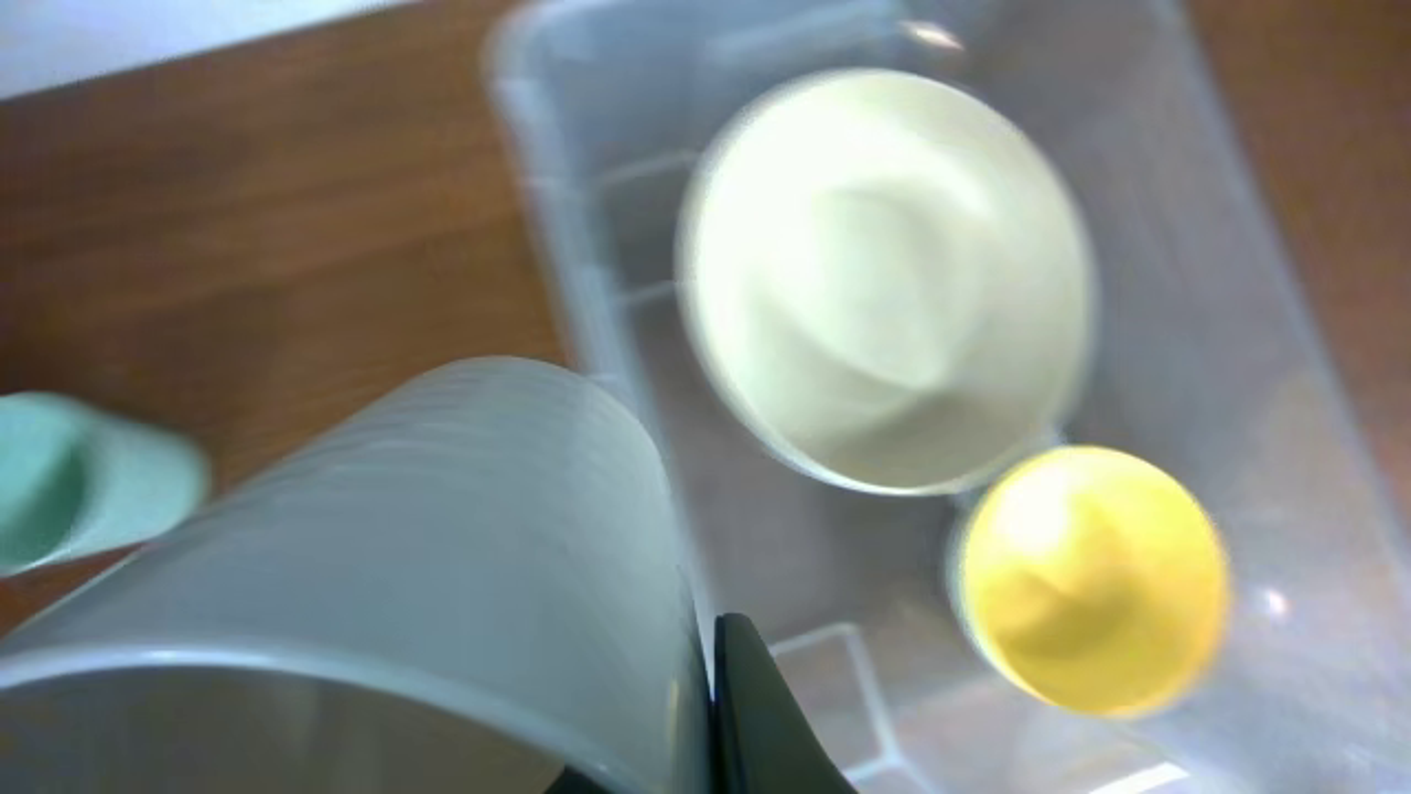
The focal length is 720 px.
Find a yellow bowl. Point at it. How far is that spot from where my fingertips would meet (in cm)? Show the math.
Where the fingertips would meet: at (701, 652), depth ≈ 9.5 cm
Yellow bowl: at (1090, 565), depth ≈ 37.0 cm
Forward = object depth - fingertip depth = 37.0 - 9.5 = 27.5 cm
Right of the fingertips ≈ 19.9 cm
Down from the fingertips ≈ 5.3 cm
Distance = √(forward² + right² + down²) = √(27.5² + 19.9² + 5.3²) = 34.4 cm
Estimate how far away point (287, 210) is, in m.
0.414
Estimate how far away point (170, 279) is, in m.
0.406
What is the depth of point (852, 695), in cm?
38.4
